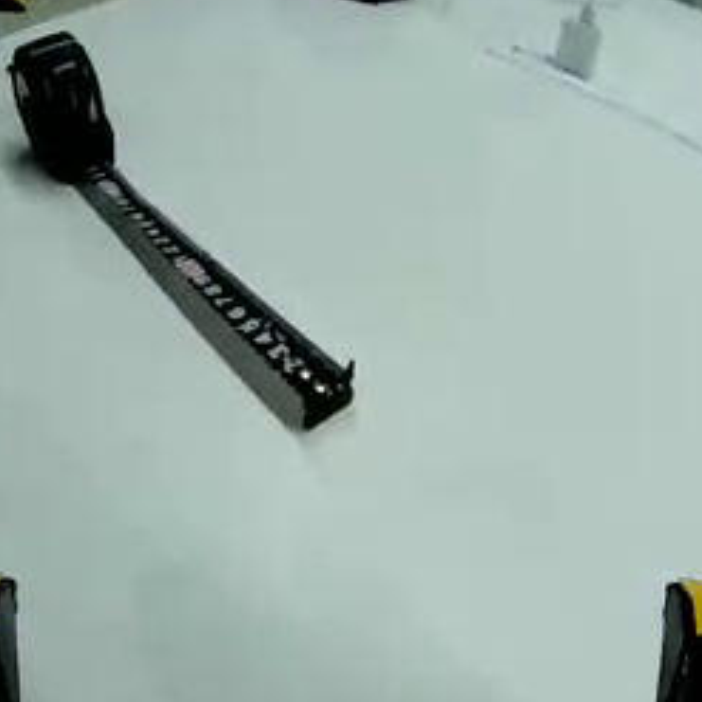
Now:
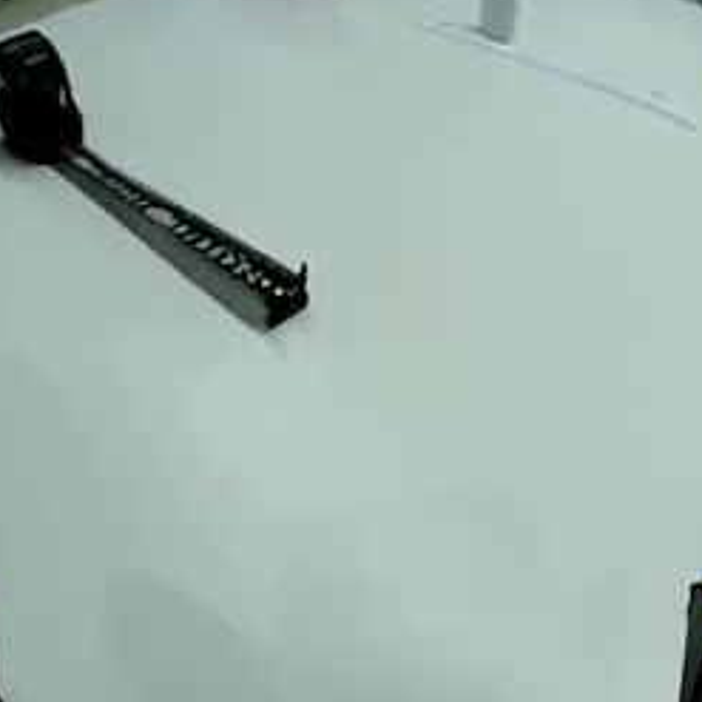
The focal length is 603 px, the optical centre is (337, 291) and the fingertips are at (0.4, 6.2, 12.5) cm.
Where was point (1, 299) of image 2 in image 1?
[7, 347]
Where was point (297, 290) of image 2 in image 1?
[341, 388]
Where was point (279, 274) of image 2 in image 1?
[323, 366]
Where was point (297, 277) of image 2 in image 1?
[342, 372]
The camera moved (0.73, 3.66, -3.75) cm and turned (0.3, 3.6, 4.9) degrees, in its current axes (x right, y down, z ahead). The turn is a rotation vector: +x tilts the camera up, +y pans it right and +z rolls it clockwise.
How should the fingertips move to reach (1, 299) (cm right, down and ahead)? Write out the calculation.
In image 1: (7, 347)
Lens distortion: too large to triangulate
Estimated depth ≈ 27.9 cm
Right of the camera ≈ -17.5 cm
Down from the camera ≈ 0.4 cm
From the fingertips = (right, down, depth) - fingertips = (-17.5, 0.4, 27.9) - (0.4, 6.2, 12.5) = (-17.9, -5.8, 15.4) cm
If I closed now, would that point be between the fingertips? no
